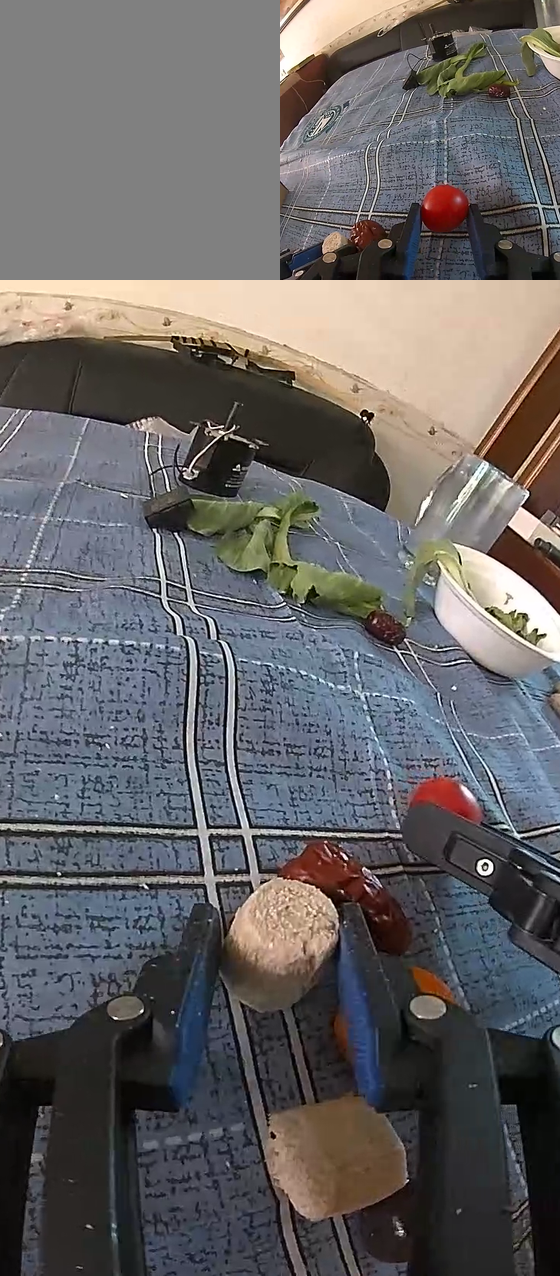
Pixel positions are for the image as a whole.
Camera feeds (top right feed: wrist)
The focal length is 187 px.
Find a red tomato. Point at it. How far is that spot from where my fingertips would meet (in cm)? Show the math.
Where the fingertips would meet: at (443, 211), depth ≈ 12.9 cm
Red tomato: at (444, 207), depth ≈ 11.1 cm
Forward = object depth - fingertip depth = 11.1 - 12.9 = -1.8 cm
Right of the fingertips ≈ 0.0 cm
Down from the fingertips ≈ -0.8 cm
Straight-line distance = √(forward² + right² + down²) = √((-1.8)² + 0.0² + (-0.8)²) = 2.0 cm
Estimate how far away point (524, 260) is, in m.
0.065
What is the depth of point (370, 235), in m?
0.118
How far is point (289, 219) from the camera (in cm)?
18.4
